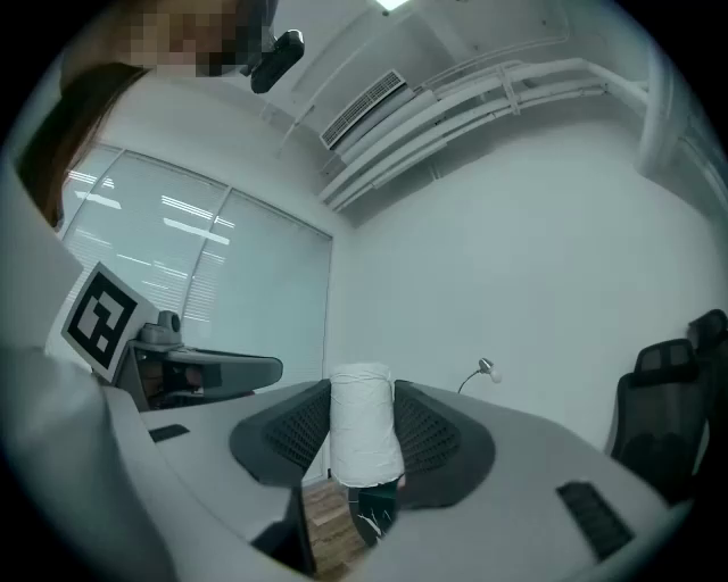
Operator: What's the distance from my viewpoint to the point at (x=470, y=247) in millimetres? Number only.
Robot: 1079
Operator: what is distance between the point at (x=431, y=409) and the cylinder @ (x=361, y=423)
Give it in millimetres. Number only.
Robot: 48
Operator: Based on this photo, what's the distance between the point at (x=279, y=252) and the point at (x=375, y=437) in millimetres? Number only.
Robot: 1445
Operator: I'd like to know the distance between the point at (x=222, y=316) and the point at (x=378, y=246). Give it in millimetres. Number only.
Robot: 1467
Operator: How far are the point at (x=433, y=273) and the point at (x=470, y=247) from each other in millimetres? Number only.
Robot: 326
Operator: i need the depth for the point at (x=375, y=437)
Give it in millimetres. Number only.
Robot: 85
